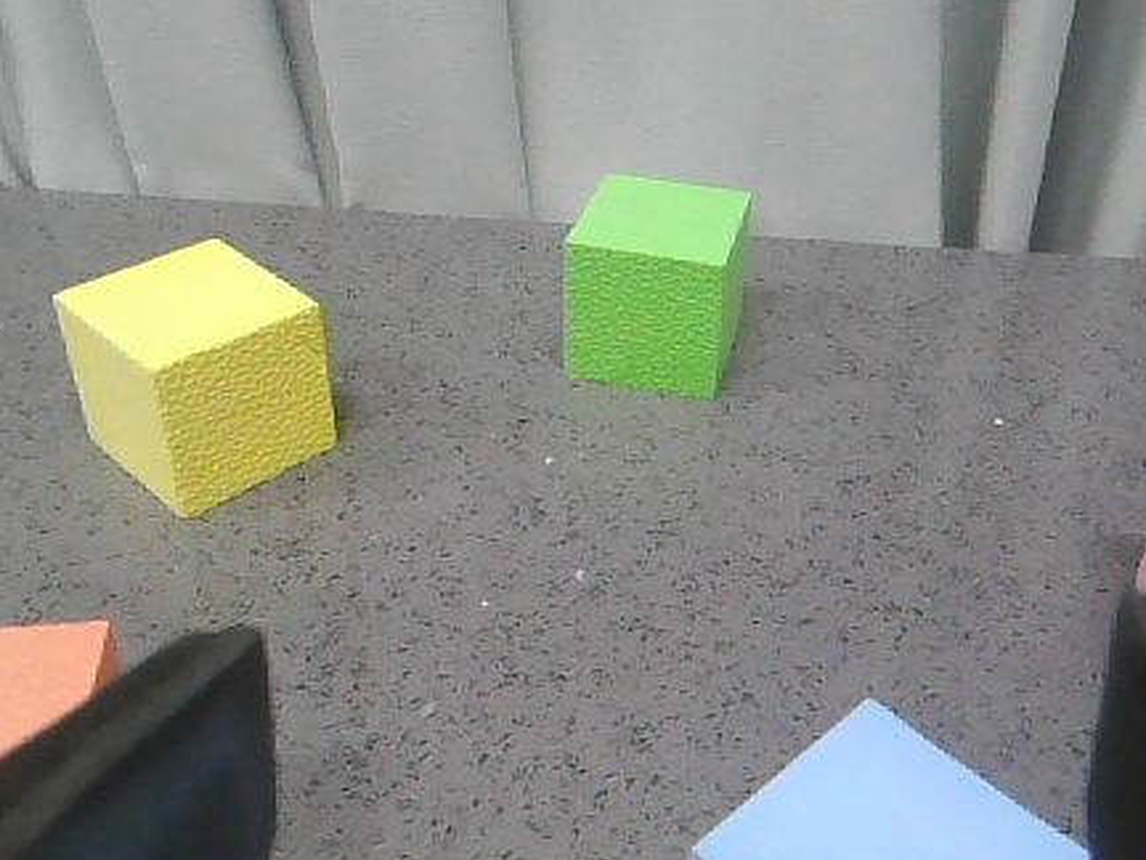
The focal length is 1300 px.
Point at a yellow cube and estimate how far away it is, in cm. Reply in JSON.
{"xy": [197, 372], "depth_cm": 40.9}
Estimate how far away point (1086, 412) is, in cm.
51.1
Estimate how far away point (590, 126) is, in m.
0.60
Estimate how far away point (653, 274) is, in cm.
47.7
